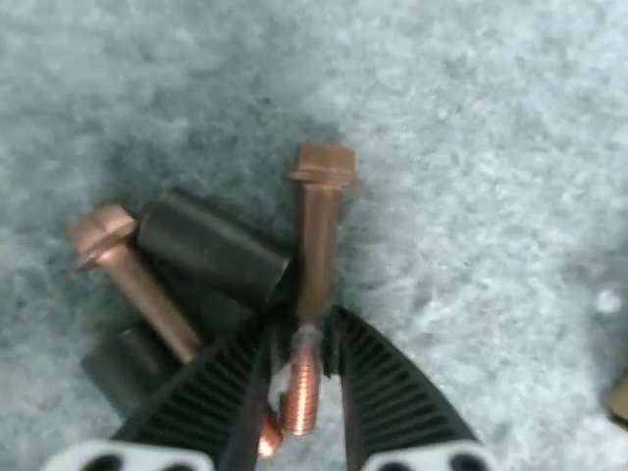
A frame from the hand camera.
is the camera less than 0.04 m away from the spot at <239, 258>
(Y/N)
N
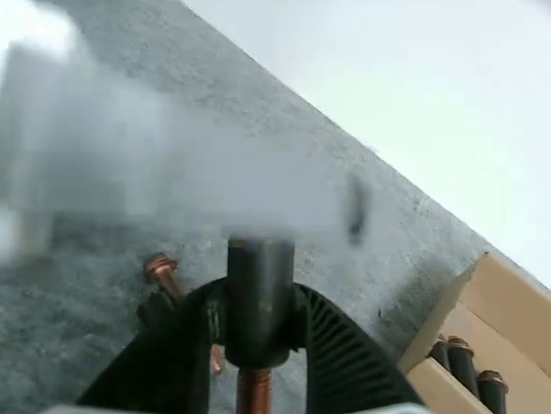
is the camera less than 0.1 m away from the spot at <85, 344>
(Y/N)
N
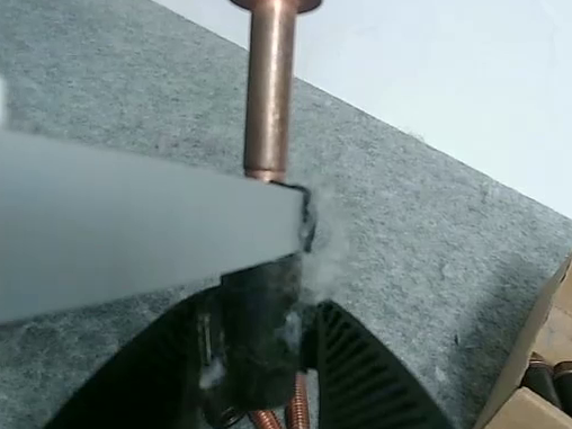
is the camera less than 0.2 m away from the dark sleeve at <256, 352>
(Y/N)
Y
